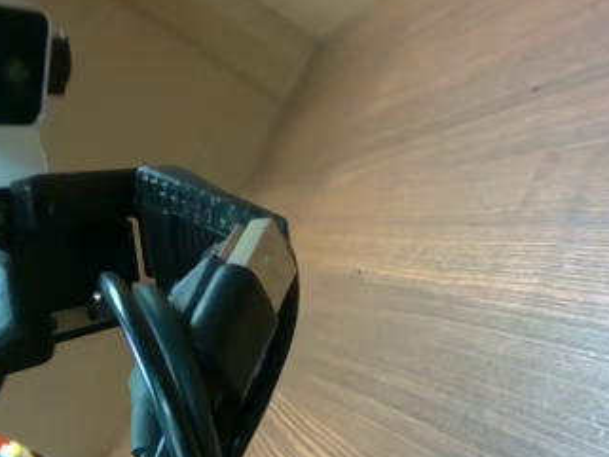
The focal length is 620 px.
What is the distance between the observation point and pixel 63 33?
0.879m

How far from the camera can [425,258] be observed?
1.517 ft

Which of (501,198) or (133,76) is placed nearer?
(501,198)

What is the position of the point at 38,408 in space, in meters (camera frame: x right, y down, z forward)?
(-0.397, 0.271, 0.857)

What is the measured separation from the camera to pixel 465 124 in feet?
1.672

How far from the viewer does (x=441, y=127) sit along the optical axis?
541 mm

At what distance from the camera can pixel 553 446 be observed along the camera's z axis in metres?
0.300

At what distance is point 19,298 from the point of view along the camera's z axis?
0.121 m

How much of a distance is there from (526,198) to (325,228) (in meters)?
0.255

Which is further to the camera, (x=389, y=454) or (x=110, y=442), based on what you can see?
(x=110, y=442)

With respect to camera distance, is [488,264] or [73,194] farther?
[488,264]

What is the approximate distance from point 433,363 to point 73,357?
647 mm

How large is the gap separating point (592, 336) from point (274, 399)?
29.6cm

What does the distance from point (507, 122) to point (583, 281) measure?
16.2cm

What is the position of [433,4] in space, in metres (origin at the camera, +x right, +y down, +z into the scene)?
(0.128, -0.230, 0.687)

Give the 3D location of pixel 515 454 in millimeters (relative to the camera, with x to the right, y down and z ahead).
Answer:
(100, 110, 314)

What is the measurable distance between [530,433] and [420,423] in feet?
0.249

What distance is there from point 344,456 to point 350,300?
0.140 meters

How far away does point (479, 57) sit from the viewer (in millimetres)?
547

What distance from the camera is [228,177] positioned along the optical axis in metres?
0.965

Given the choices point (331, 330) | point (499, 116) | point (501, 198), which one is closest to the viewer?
point (501, 198)

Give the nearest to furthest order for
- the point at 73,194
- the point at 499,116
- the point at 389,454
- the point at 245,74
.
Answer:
1. the point at 73,194
2. the point at 389,454
3. the point at 499,116
4. the point at 245,74

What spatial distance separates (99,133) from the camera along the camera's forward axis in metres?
0.897
